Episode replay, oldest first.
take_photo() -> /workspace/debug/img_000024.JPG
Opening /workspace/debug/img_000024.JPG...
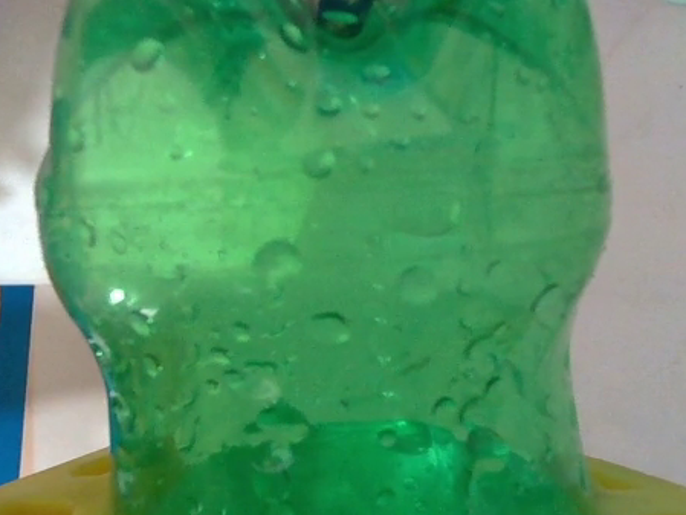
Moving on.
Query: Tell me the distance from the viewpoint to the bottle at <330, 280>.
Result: 58 millimeters.
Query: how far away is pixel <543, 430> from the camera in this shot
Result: 60 millimeters.
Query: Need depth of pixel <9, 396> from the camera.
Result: 624 millimeters.
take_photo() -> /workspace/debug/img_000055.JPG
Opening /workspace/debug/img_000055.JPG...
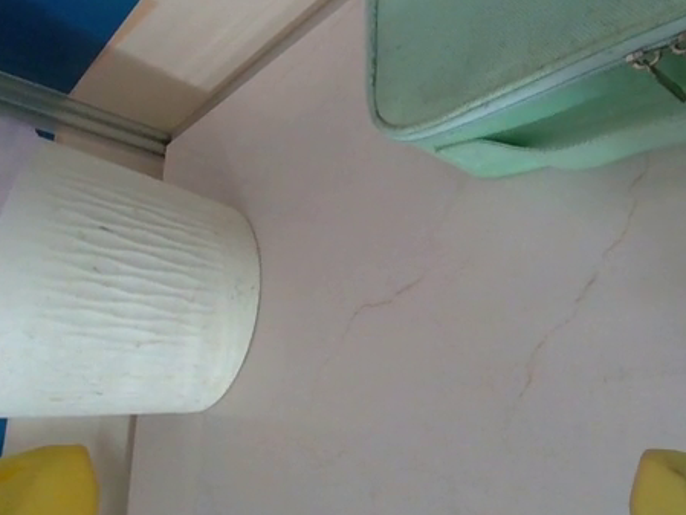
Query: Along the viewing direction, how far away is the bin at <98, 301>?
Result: 461 millimeters.
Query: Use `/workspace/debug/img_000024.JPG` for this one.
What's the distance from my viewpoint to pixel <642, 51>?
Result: 270 millimeters.
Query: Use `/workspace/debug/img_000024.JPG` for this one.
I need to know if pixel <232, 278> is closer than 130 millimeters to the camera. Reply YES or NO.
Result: YES.
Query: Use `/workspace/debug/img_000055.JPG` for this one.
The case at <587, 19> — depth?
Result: 243 millimeters.
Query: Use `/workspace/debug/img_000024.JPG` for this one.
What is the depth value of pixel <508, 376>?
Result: 60 millimeters.
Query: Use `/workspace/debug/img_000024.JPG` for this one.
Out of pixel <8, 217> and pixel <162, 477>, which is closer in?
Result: Pixel <162, 477>.
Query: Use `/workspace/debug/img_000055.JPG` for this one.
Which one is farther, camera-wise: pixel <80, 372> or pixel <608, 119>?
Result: Pixel <80, 372>.
